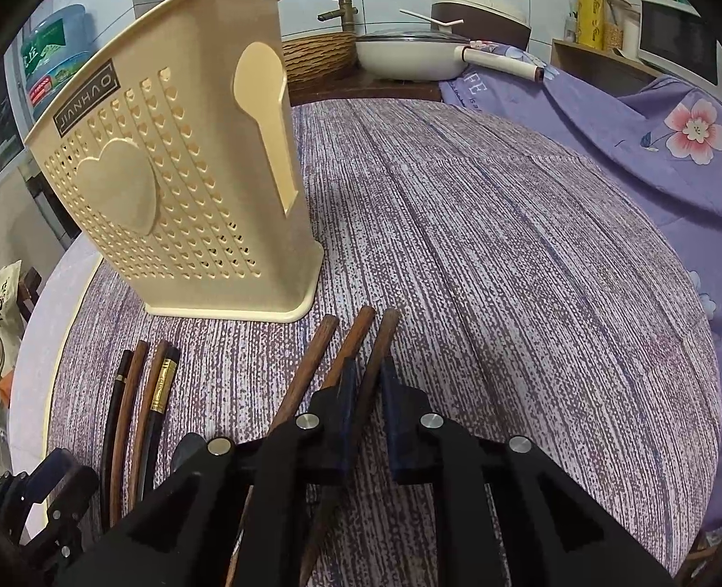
Does the gap between the lens and the surface at (415, 111) exceed 60 cm? Write 1 for yes and 0 for no.

0

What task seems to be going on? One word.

Tidying

Find the distance between the surface at (498, 113) and the camera. Roughly is fine.

47 cm

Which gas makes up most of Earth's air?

Nitrogen

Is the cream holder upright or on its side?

The cream holder is standing upright.

depth from camera for the purple striped cloth at (508, 245)
Roughly is fine.

17 cm

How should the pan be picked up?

By its long handle

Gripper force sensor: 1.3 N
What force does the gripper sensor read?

1.3 N

